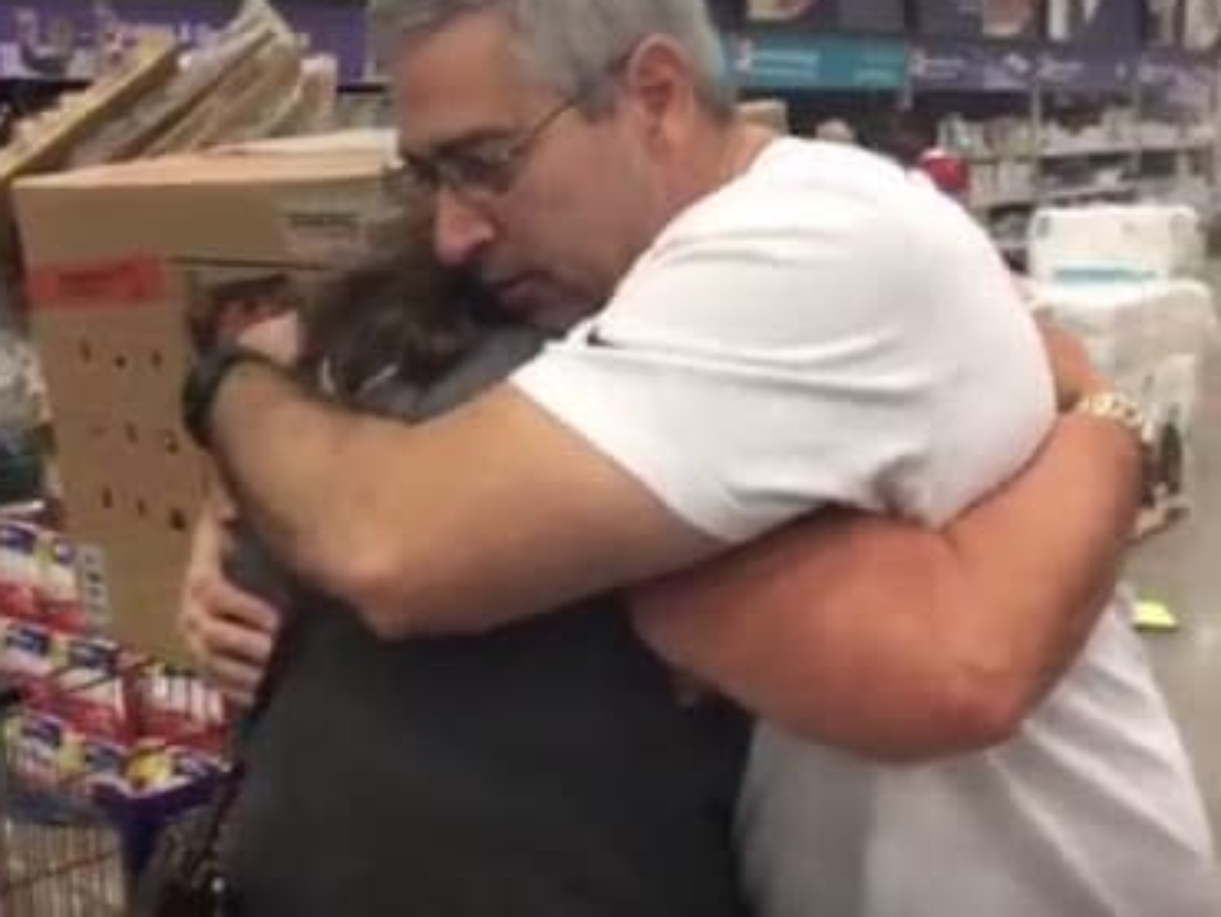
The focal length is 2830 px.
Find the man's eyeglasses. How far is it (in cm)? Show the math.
Pixel: (480, 163)
Edge pixels: (410, 186), (575, 103)
Size in pixels = sqrt((575 - 410)**2 + (186 - 103)**2) = 185 px
Real size ~ 11.0 cm
Distance from the camera = focal length * real size / size in pixels = 2830 * 11.0 / 185 = 168.3 cm
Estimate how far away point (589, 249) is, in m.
1.71
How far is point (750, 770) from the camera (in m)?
1.68
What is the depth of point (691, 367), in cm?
156.1
